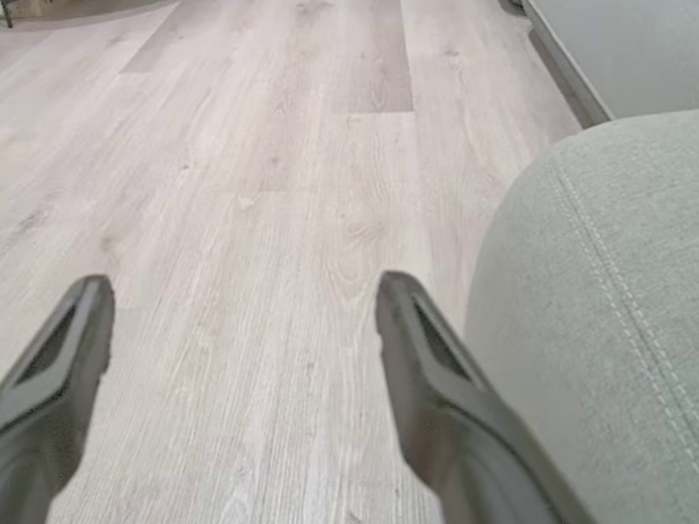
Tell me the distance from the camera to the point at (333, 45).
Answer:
1.68 meters or so.
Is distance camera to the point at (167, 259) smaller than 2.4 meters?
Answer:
Yes.
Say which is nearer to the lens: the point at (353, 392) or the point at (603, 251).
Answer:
Should be the point at (603, 251).
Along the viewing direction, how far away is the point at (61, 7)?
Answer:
Estimated at 2.19 meters.
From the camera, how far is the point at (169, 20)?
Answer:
1.96 meters from the camera.
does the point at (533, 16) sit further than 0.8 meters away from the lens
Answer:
Yes.
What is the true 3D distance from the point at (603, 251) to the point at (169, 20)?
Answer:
Roughly 1.88 meters in a straight line.
